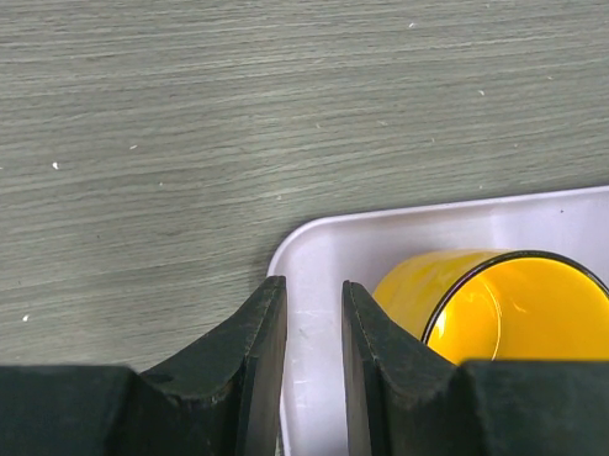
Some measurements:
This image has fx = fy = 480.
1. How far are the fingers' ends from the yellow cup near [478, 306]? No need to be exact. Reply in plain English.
Distance from the claw tips to the yellow cup near [478, 306] is estimated at 5 in.
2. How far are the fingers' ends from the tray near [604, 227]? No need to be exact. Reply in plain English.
Distance from the claw tips to the tray near [604, 227] is estimated at 8 in.
